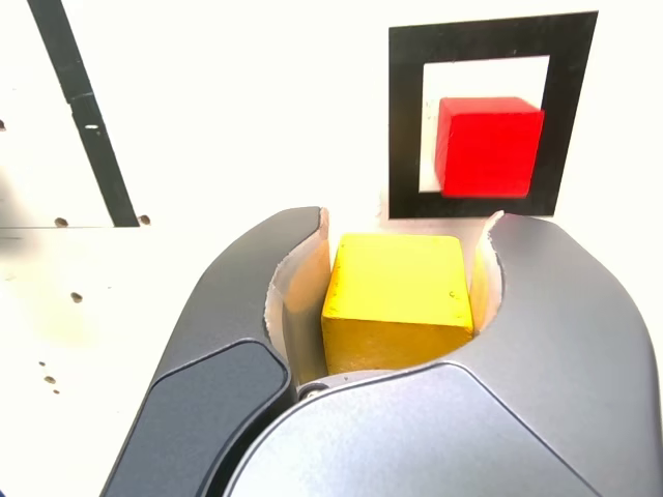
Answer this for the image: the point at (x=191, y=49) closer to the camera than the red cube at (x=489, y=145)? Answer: no
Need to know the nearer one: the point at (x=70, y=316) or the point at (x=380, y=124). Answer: Of the two, the point at (x=70, y=316) and the point at (x=380, y=124), the one nearest the camera is the point at (x=380, y=124).
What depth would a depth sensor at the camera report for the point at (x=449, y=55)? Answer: The distance from the camera to the point at (x=449, y=55) is 20.4 cm.
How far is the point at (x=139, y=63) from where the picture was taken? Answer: The distance between the camera and the point at (x=139, y=63) comes out to 22.4 cm.
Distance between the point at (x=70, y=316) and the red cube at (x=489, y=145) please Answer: The real-world distance between the point at (x=70, y=316) and the red cube at (x=489, y=145) is approximately 33.6 cm.
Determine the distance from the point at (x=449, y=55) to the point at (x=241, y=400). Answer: The real-world distance between the point at (x=449, y=55) and the point at (x=241, y=400) is approximately 20.1 cm.
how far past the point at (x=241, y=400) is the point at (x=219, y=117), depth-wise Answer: Relative to the camera, the point at (x=219, y=117) is deeper than the point at (x=241, y=400) by 16.9 cm.
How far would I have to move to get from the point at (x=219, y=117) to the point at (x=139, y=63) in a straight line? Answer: The straight-line distance between the point at (x=219, y=117) and the point at (x=139, y=63) is 5.1 cm.
